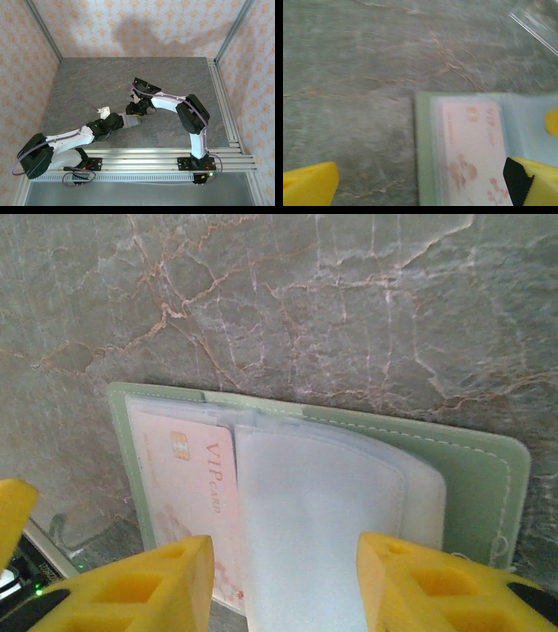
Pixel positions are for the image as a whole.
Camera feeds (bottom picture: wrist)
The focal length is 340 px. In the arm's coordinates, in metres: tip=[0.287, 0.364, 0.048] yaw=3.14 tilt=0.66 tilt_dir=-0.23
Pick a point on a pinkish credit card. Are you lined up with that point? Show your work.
Pinkish credit card: at (188, 475)
Going straight down, the gripper lands at: (320, 516)
Gap right in the image ≈ -0.060 m
Gap up in the image ≈ -0.002 m
Image right, in the arm's axes = (cos(yaw), sin(yaw)) = (cos(3.14), sin(3.14)) = (-1.000, 0.002)
Image up, in the arm's axes = (-sin(yaw), cos(yaw)) = (-0.002, -1.000)
Move = gap right × image right + gap up × image up = -0.060 × (-1.000, 0.002) + (-0.002) × (-0.002, -1.000) = (0.060, 0.002) m
Target = tip + move = (0.287, 0.364) + (0.060, 0.002) = (0.347, 0.366) m
Length of the move = √(0.060² + 0.002²) = 0.060 m
Lined up (within 0.02 m)? 0.060 ≥ 0.02, so no
